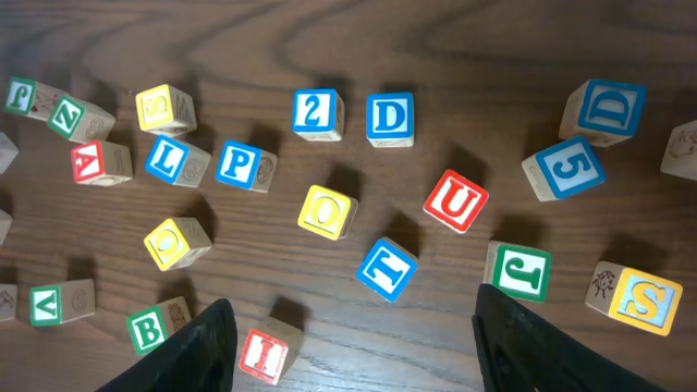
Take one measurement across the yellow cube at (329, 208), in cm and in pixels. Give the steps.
Actual span ≈ 3.0 cm
Opposite edges: (319, 234), (336, 192)
Span in pixels = √((336 − 319)² + (234 − 192)²) = 45 px
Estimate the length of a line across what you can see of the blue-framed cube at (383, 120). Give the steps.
Actual span ≈ 3.0 cm
Opposite edges: (366, 120), (413, 120)
Span in pixels = 413 − 366 = 47 px
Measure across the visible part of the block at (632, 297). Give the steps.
Actual span ≈ 3.0 cm
Opposite edges: (625, 322), (641, 271)
Span in pixels = √((641 − 625)² + (322 − 271)²) = 53 px
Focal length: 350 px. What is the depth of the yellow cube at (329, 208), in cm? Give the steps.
Depth = focal length × actual span ÷ span in pixels = 350 × 3.0 ÷ 45 = 23.3 cm
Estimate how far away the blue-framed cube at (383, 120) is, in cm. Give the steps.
Depth = focal length × actual span ÷ span in pixels = 350 × 3.0 ÷ 47 = 22.3 cm
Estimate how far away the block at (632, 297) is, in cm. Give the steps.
Depth = focal length × actual span ÷ span in pixels = 350 × 3.0 ÷ 53 = 19.8 cm
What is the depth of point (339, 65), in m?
0.27
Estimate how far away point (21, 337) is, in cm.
31.9
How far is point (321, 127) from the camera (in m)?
0.24
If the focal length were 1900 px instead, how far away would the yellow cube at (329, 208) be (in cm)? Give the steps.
Depth = focal length × actual span ÷ span in pixels = 1900 × 3.0 ÷ 45 = 126.7 cm
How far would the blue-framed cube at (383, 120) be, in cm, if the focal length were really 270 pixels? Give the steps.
Depth = focal length × actual span ÷ span in pixels = 270 × 3.0 ÷ 47 = 17.2 cm
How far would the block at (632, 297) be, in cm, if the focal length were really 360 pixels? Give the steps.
Depth = focal length × actual span ÷ span in pixels = 360 × 3.0 ÷ 53 = 20.4 cm
